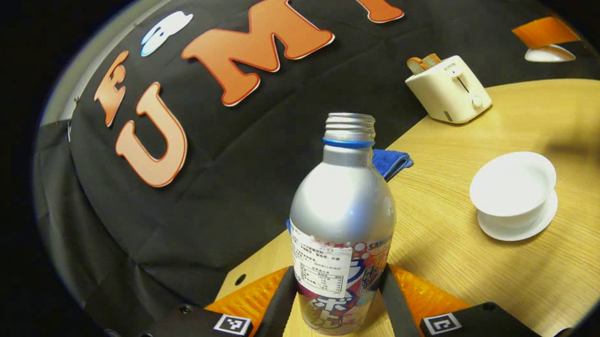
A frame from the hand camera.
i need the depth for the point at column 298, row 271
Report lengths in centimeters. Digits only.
10.7
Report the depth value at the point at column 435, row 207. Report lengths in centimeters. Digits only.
22.5
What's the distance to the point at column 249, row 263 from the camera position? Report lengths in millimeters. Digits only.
557
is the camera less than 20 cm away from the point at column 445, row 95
nope
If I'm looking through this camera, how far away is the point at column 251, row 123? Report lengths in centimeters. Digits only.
53.8
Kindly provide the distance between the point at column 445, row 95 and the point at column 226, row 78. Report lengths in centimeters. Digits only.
56.6
